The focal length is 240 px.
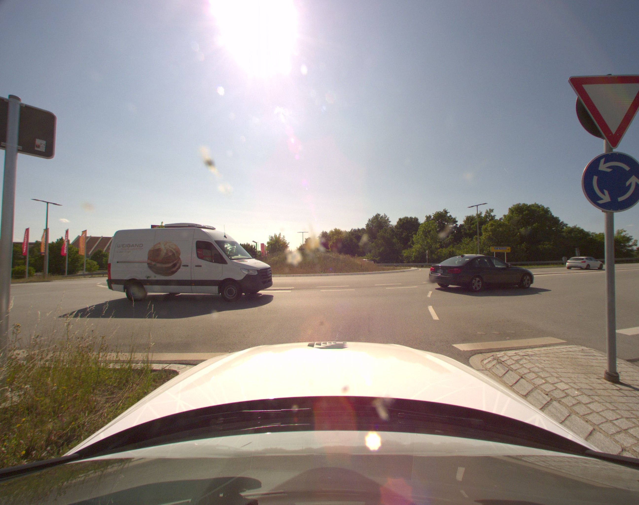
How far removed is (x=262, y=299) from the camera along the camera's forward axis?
8.31 m

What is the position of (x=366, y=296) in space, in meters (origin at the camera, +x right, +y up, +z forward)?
(1.51, -1.60, 8.49)

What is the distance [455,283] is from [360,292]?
12.0 ft

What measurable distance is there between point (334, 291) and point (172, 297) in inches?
242

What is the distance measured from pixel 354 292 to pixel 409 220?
63.5m

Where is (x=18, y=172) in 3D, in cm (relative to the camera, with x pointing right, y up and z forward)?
(-304, 77, 238)

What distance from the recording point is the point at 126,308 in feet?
23.9

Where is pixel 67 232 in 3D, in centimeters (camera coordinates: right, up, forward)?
(-4043, 285, 3773)

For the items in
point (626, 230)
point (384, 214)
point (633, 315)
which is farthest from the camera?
point (384, 214)

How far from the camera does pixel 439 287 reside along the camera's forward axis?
10.7 metres

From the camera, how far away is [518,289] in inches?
389

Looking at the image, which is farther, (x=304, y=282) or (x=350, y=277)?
(x=350, y=277)

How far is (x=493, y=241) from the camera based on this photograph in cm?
4238

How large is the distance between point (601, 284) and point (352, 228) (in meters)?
67.1

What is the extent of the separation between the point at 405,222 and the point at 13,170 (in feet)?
231

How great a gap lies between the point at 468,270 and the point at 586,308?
3478 mm

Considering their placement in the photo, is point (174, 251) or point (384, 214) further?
point (384, 214)

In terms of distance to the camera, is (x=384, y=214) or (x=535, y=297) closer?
(x=535, y=297)

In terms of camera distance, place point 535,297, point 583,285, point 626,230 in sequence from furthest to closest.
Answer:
point 626,230 > point 583,285 > point 535,297

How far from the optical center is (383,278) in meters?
15.3

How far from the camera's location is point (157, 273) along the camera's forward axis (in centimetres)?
837

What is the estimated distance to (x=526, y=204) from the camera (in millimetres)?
52203

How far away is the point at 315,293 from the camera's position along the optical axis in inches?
368
